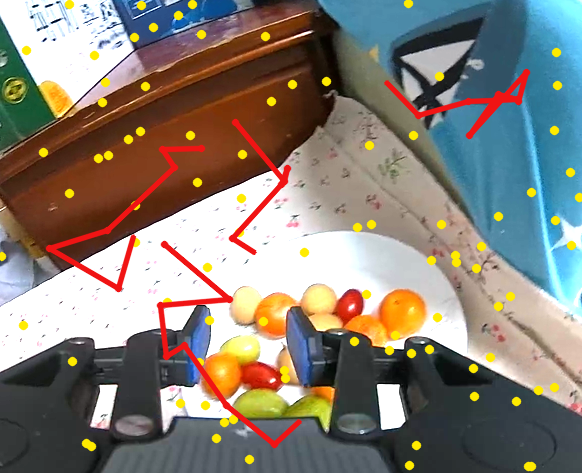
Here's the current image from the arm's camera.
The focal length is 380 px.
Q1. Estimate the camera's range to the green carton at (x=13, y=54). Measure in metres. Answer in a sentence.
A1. The distance between the lens and the green carton at (x=13, y=54) is 0.278 m.

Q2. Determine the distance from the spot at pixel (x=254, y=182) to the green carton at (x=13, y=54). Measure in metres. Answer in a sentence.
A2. The spot at pixel (x=254, y=182) and the green carton at (x=13, y=54) sit about 0.306 m from each other.

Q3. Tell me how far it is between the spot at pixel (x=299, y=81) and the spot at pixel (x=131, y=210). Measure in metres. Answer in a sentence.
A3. The spot at pixel (x=131, y=210) lies at a distance from the spot at pixel (x=299, y=81) of about 0.257 m.

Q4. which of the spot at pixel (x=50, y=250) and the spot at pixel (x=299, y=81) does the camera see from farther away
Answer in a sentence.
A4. Of the spot at pixel (x=50, y=250) and the spot at pixel (x=299, y=81), the more remote from the camera is the spot at pixel (x=50, y=250).

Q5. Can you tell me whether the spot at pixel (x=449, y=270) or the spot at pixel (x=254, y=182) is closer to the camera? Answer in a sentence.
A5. Comparing the spot at pixel (x=449, y=270) with the spot at pixel (x=254, y=182), the nearer to the camera is the spot at pixel (x=449, y=270).

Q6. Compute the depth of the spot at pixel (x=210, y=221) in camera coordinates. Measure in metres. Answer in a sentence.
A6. The depth at the spot at pixel (x=210, y=221) is 0.399 m.

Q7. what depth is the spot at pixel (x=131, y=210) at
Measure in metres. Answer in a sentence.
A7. The depth at the spot at pixel (x=131, y=210) is 0.445 m.

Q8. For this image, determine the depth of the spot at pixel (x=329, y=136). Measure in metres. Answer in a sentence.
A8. The z-distance from the camera to the spot at pixel (x=329, y=136) is 0.392 m.

